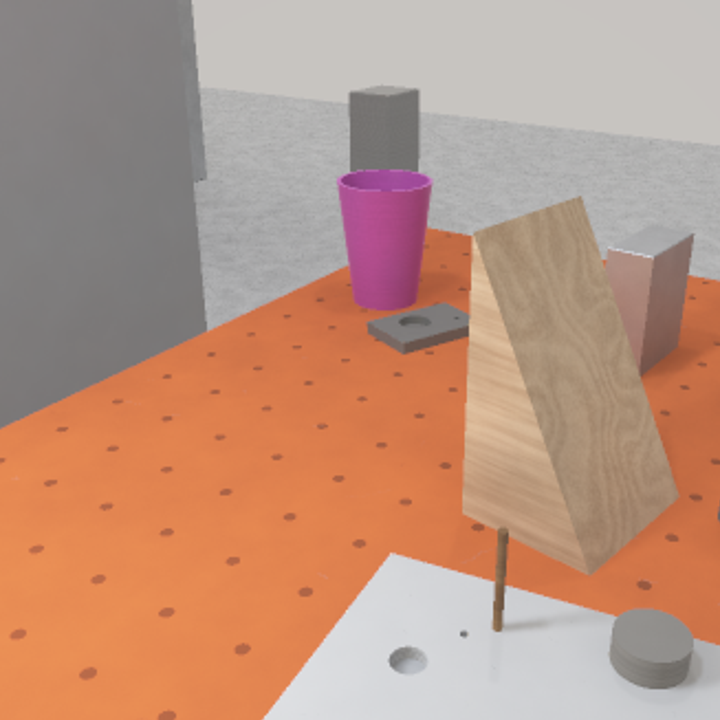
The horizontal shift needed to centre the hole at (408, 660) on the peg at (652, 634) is 0.10 meters.
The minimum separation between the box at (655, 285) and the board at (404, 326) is 0.10 meters.
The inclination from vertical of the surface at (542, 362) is 27 degrees.
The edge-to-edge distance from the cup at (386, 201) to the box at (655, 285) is 0.17 meters.
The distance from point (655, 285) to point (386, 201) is 0.22 meters.
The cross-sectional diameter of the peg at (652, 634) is 0.03 meters.
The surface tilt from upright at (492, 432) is 0 degrees.
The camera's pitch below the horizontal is 25 degrees.
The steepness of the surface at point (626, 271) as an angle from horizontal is 90 degrees.
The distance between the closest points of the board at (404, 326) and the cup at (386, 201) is 0.03 meters.
